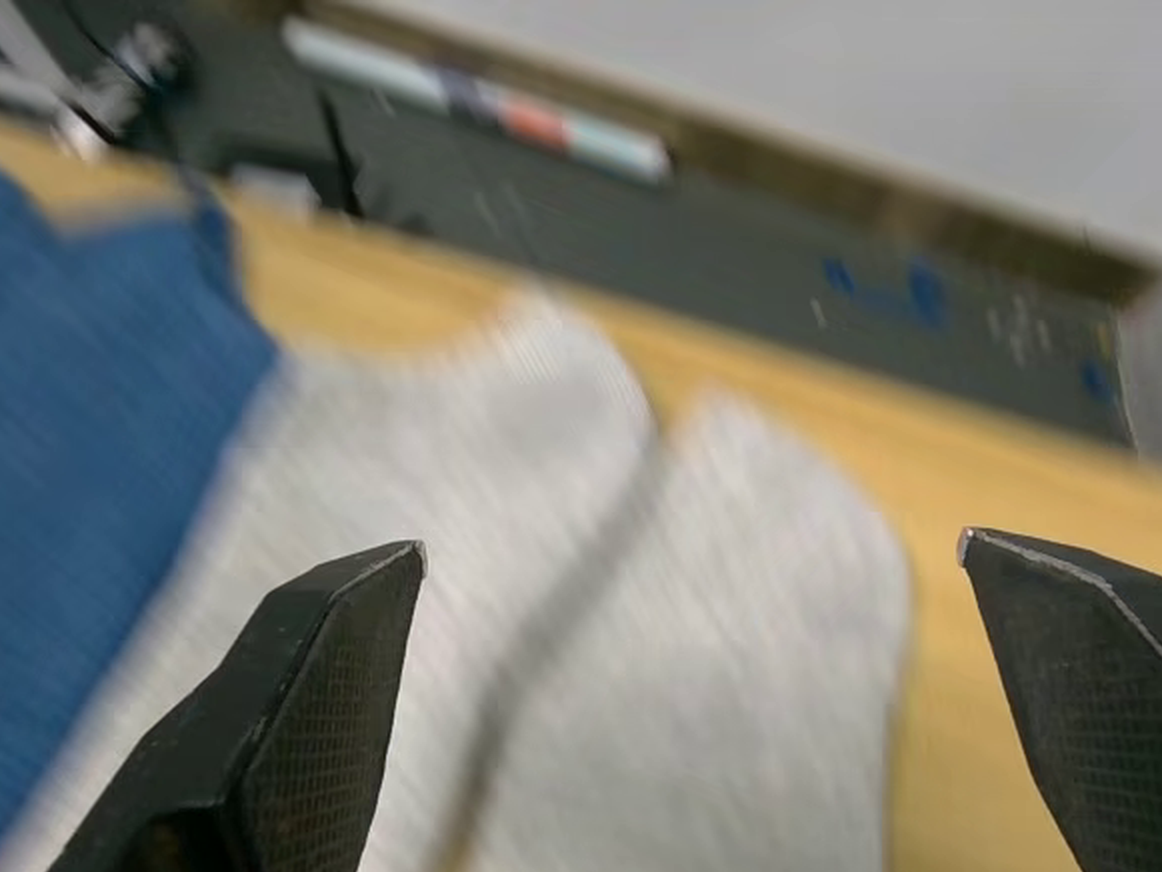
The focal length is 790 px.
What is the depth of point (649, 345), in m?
0.231
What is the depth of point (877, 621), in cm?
19.5
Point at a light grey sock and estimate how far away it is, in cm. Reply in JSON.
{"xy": [743, 751], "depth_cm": 18.4}
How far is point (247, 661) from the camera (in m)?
0.069
